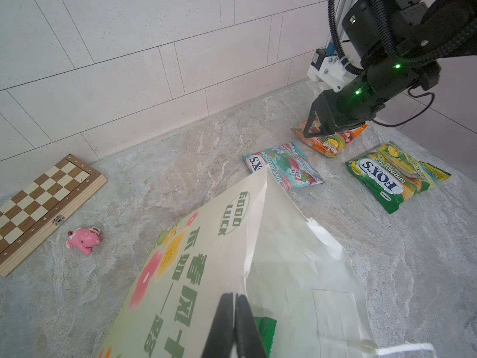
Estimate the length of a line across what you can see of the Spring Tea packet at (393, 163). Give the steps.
Real size: about 13.1 cm
Edge pixels: (382, 145), (413, 195)
Size in the image = sqrt((413 - 382)^2 + (195 - 145)^2) = 59 px
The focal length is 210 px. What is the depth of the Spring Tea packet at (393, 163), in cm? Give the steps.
Depth = focal length * real size / size in the image = 210 * 13.1 / 59 = 46.6 cm
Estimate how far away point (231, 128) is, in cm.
58.9
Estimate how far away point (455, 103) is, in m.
0.50
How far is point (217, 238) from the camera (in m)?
0.14
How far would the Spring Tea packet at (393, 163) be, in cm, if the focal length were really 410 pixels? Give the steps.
Depth = focal length * real size / size in the image = 410 * 13.1 / 59 = 91.0 cm
